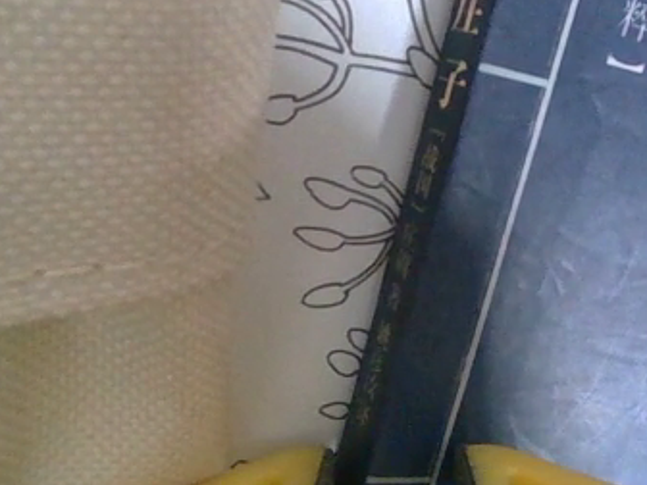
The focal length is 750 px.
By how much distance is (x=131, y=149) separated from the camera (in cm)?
6.2

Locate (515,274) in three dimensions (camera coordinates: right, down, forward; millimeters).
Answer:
(22, 4, 84)

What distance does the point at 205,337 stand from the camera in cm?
7.8

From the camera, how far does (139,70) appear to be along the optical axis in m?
0.061

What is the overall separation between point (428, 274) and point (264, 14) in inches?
1.29

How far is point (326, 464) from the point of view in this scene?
0.089 metres

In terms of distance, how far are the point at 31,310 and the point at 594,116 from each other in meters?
0.059

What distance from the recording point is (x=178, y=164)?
6.5cm

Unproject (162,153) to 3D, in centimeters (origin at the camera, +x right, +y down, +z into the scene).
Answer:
(-1.3, -0.8, 6.4)

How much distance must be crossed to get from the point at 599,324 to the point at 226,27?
2.18 inches

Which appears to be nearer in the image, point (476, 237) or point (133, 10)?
point (133, 10)

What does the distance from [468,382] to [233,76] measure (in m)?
0.045

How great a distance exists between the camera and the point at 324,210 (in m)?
0.086

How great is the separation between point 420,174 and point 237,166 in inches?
0.92

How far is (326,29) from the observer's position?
3.13 inches

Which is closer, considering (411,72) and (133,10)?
(133,10)

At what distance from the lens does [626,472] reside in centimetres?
9.6

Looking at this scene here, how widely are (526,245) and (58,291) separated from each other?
49 mm

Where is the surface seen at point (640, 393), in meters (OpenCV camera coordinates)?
(0.040, 0.019, 0.092)

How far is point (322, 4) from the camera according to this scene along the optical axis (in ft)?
0.258
